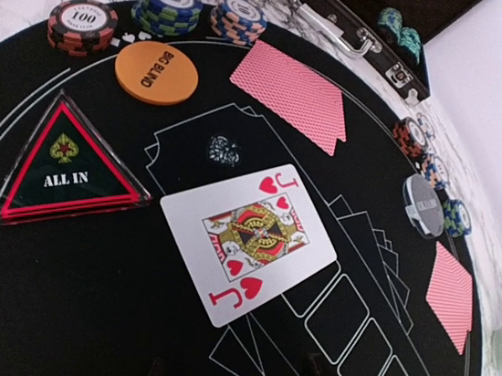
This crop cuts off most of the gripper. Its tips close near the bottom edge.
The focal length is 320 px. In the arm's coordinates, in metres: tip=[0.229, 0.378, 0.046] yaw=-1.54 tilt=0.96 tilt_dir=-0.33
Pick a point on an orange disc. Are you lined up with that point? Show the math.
Orange disc: pixel (156, 73)
Spot straight below the gripper: (197, 367)
Gap right in the picture ≈ -0.034 m
Gap up in the picture ≈ 0.145 m
Picture right, in the arm's axes = (cos(yaw), sin(yaw)) = (cos(-1.54), sin(-1.54)) = (0.031, -1.000)
Picture up, in the arm's axes = (-sin(yaw), cos(yaw)) = (1.000, 0.031)
Move = gap right * picture right + gap up * picture up = -0.034 * (0.031, -1.000) + 0.145 * (1.000, 0.031) = (0.144, 0.038) m
Goal = tip + move = (0.229, 0.378) + (0.144, 0.038) = (0.373, 0.416) m
Distance to move = sqrt(0.144^2 + 0.038^2) = 0.149 m
Lined up (within 0.02 m)? 0.149 >= 0.02, so no
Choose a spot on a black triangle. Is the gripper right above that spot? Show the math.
Black triangle: pixel (67, 173)
Spot straight below the gripper: (197, 367)
Gap right in the picture ≈ -0.064 m
Gap up in the picture ≈ 0.073 m
Picture right, in the arm's axes = (cos(yaw), sin(yaw)) = (cos(-1.54), sin(-1.54)) = (0.031, -1.000)
Picture up, in the arm's axes = (-sin(yaw), cos(yaw)) = (1.000, 0.031)
Move = gap right * picture right + gap up * picture up = -0.064 * (0.031, -1.000) + 0.073 * (1.000, 0.031) = (0.071, 0.066) m
Goal = tip + move = (0.229, 0.378) + (0.071, 0.066) = (0.300, 0.444) m
Distance to move = sqrt(0.071^2 + 0.066^2) = 0.097 m
Lined up (within 0.02 m)? 0.097 >= 0.02, so no
